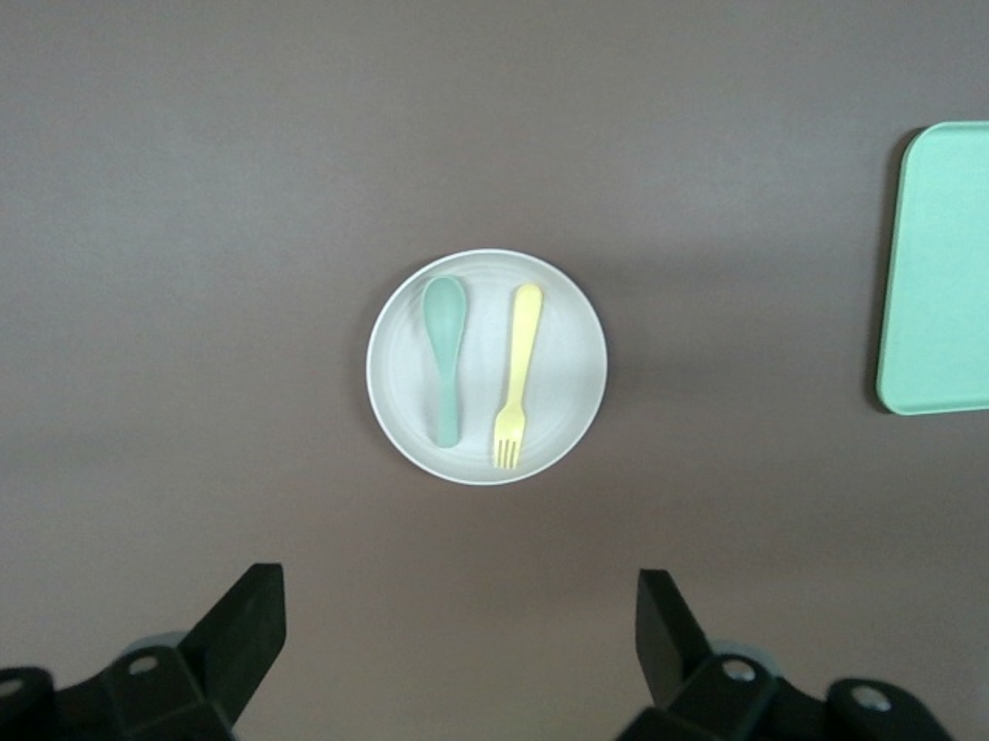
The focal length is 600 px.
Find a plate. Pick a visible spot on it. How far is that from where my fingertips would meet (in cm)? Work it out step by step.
Where the fingertips would meet: pixel (461, 603), depth ≈ 16.4 cm
Plate: pixel (487, 448), depth ≈ 53.3 cm
Ahead = object depth - fingertip depth = 53.3 - 16.4 = 36.9 cm
Right of the fingertips ≈ 0.0 cm
Down from the fingertips ≈ 0.1 cm
Straight-line distance = sqrt(ahead^2 + right^2 + down^2) = sqrt(36.9^2 + 0.0^2 + 0.1^2) = 36.9 cm
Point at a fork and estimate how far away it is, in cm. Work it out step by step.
Pixel: (519, 371)
Edge pixels: (504, 468), (530, 283)
Span in pixels = sqrt((530 - 504)^2 + (468 - 283)^2) = 187 px
Physical span ≈ 16.4 cm
Depth = focal length * physical span / span in pixels = 600 * 16.4 / 187 = 52.6 cm
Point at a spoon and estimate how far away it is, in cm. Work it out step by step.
Pixel: (445, 355)
Edge pixels: (445, 277), (445, 446)
Span in pixels = 446 - 277 = 169 px
Physical span ≈ 14.7 cm
Depth = focal length * physical span / span in pixels = 600 * 14.7 / 169 = 52.2 cm
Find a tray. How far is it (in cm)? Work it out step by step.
Pixel: (938, 290)
Edge pixels: (931, 127), (931, 412)
Span in pixels = 412 - 127 = 285 px
Physical span ≈ 26.5 cm
Depth = focal length * physical span / span in pixels = 600 * 26.5 / 285 = 55.8 cm
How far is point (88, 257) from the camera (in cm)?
45.9
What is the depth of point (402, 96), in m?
0.47
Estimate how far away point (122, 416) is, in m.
0.49
